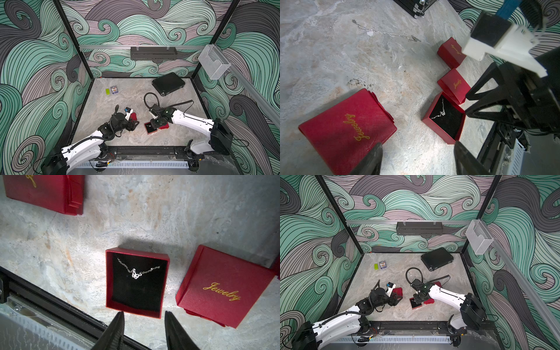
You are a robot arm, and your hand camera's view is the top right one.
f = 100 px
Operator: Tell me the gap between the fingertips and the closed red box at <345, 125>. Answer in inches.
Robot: approx 4.2 in
